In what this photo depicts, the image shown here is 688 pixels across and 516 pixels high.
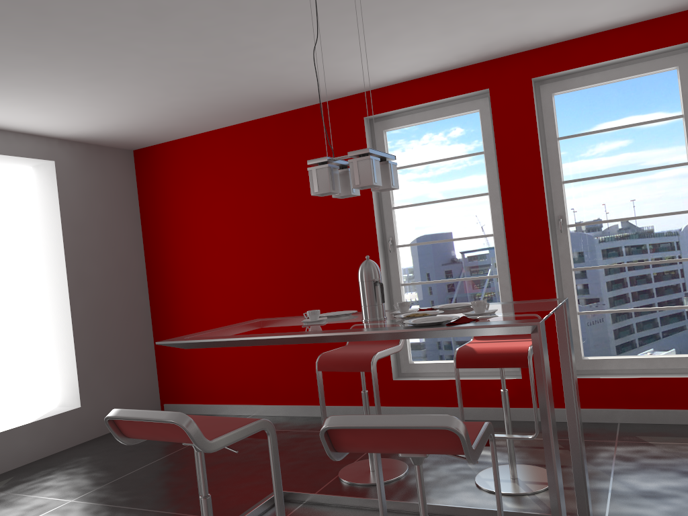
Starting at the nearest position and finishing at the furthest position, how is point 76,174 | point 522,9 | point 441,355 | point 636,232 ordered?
point 522,9
point 636,232
point 441,355
point 76,174

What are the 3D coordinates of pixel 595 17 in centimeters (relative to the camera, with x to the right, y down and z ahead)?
(155, -148, 368)

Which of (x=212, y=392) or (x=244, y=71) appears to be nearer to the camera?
(x=244, y=71)

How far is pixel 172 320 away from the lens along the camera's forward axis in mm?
5736

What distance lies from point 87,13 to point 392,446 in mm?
2522

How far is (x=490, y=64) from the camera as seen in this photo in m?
4.28

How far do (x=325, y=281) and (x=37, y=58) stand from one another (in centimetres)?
261

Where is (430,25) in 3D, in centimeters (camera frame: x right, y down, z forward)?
(51, -137, 350)

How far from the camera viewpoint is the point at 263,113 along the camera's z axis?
5.04 metres

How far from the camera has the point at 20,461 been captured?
14.9ft

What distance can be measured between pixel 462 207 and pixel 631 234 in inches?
46.6

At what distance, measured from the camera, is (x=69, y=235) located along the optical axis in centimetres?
513

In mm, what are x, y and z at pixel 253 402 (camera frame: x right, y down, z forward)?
(-811, 1299, 5344)

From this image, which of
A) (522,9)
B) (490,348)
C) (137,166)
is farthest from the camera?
(137,166)

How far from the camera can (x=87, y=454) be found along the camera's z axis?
15.3 ft

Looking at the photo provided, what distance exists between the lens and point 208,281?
5.52 meters

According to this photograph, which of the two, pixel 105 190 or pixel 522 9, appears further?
pixel 105 190

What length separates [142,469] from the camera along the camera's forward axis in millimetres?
4110

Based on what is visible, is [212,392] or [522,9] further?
[212,392]

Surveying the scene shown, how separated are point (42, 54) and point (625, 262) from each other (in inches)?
151

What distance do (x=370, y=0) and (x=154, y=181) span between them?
11.1 ft

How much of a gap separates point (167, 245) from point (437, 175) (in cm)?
271

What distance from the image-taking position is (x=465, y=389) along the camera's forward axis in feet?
14.6
